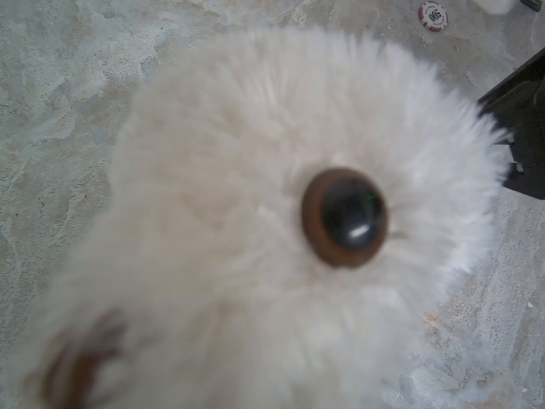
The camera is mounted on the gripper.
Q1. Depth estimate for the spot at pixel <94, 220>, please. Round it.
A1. 0.21 m.

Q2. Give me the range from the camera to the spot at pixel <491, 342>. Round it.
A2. 0.23 m.

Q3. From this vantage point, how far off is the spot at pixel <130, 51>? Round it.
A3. 0.24 m.

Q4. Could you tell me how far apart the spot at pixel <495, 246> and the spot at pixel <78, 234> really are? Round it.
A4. 0.43 m.

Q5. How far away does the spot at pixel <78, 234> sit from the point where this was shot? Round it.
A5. 0.20 m.

